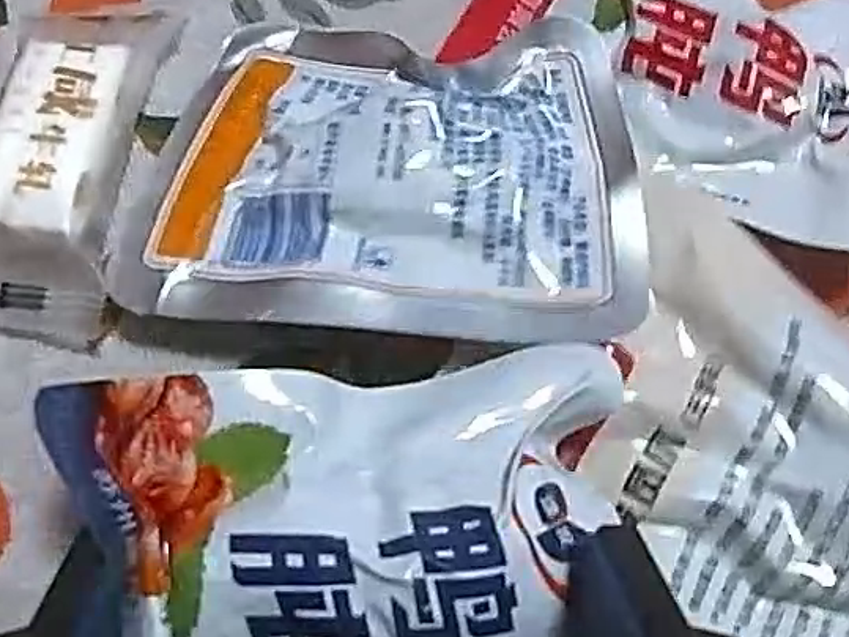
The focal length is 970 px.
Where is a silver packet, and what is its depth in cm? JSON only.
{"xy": [341, 183], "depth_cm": 15.7}
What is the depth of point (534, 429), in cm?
12.6
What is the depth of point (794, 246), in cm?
16.3
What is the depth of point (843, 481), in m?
0.14
